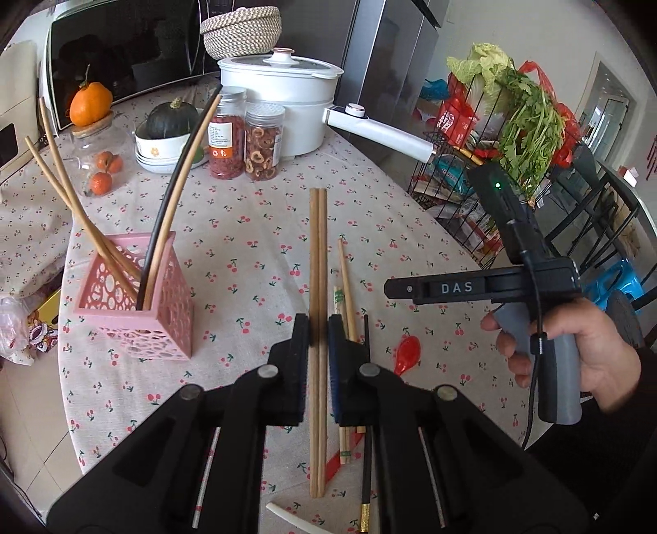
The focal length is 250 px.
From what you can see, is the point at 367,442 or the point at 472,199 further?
the point at 472,199

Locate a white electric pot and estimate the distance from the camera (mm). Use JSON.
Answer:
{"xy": [283, 95], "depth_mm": 334}

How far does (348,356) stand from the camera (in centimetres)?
8.7

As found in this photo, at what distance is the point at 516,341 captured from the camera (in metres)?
0.137

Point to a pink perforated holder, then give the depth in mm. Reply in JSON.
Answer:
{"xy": [135, 315], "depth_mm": 126}

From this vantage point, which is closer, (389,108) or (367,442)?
(367,442)

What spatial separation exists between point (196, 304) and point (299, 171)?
0.295 meters

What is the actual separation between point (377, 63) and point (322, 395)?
0.740 meters

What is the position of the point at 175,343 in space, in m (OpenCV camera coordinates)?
(-0.112, 0.067, 0.170)

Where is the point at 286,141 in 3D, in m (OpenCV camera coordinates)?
(-0.054, -0.203, 0.405)

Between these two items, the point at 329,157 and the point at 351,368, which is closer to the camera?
the point at 351,368

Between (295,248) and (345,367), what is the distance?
0.813 ft

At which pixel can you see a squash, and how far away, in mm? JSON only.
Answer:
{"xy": [168, 123], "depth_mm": 318}

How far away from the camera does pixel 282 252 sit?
0.312 m

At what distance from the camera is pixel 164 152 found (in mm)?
323

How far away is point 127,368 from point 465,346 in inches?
14.77

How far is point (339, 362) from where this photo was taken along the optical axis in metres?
0.083

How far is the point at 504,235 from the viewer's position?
0.454 feet

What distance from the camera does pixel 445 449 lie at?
0.043 m

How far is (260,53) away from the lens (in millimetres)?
378
